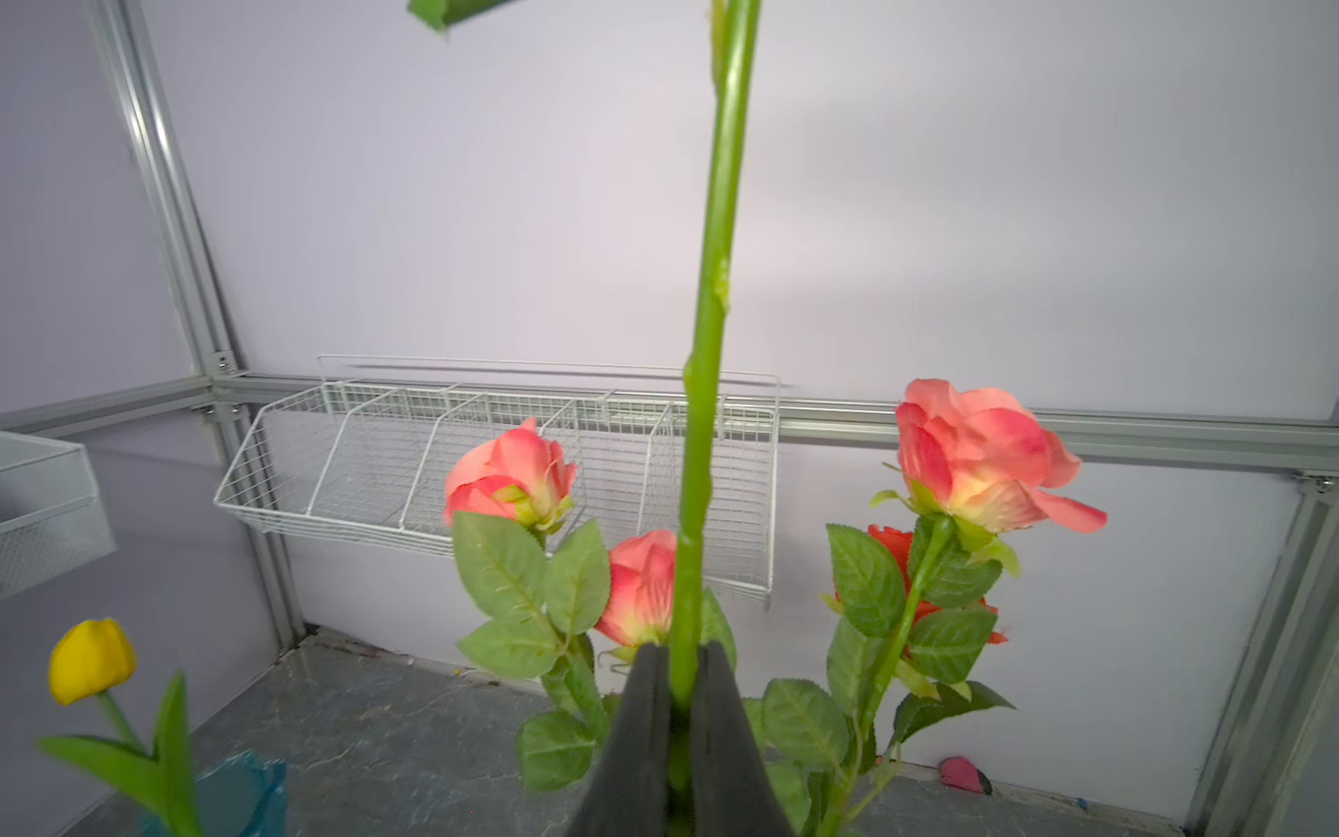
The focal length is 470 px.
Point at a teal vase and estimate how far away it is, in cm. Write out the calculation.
Position in the image: (239, 792)
Opposite edges: (196, 794), (286, 794)
Span in pixels = 286 − 196 = 90 px
Actual span ≈ 5.9 cm
Distance from the camera = focal length × actual span / span in pixels = 470 × 5.9 / 90 = 30.8 cm
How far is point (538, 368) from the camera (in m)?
0.529
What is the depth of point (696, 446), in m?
0.070
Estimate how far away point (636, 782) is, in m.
0.061
